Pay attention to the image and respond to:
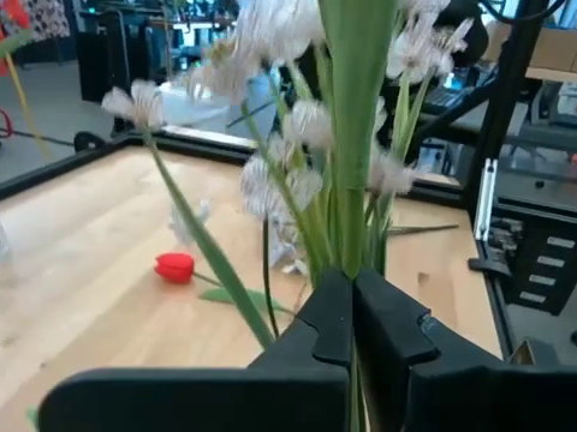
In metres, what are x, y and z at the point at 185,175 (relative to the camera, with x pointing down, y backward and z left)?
(-0.076, -0.748, 0.193)

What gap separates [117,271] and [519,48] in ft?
2.182

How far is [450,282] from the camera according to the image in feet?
1.712

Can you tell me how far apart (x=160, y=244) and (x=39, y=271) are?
142 mm

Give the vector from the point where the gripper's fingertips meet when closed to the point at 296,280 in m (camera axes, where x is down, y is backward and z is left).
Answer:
(0.062, -0.390, 0.006)

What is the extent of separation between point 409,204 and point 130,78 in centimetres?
334.4

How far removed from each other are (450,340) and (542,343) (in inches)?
14.78

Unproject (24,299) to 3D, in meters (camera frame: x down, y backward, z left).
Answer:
(0.090, -0.430, 0.283)

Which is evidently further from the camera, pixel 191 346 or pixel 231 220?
pixel 231 220

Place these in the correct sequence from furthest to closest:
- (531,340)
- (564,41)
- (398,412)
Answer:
1. (564,41)
2. (531,340)
3. (398,412)

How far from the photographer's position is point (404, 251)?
22.84 inches

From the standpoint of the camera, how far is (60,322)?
406 millimetres

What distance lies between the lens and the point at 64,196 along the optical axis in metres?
0.641

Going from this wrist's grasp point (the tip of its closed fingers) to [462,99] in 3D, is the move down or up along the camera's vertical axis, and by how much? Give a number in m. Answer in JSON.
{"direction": "up", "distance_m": 0.223}

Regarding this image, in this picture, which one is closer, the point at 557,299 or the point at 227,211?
the point at 227,211

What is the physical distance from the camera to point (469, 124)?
3.483 feet

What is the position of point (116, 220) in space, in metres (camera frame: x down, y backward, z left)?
(0.006, -0.590, 0.255)

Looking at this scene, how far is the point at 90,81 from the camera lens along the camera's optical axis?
3991mm

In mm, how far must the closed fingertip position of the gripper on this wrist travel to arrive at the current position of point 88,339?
367

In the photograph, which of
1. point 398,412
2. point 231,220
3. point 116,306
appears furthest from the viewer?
point 231,220

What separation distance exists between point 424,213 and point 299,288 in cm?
33.5

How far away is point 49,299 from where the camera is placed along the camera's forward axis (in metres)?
0.433

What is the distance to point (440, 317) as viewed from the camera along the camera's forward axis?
1.502ft

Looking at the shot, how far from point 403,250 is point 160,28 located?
397.0cm

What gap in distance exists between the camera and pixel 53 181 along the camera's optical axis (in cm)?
68.5

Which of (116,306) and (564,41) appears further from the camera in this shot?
(564,41)

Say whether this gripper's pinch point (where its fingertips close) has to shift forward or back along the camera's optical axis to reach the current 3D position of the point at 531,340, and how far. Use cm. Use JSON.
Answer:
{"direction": "forward", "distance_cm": 25.0}
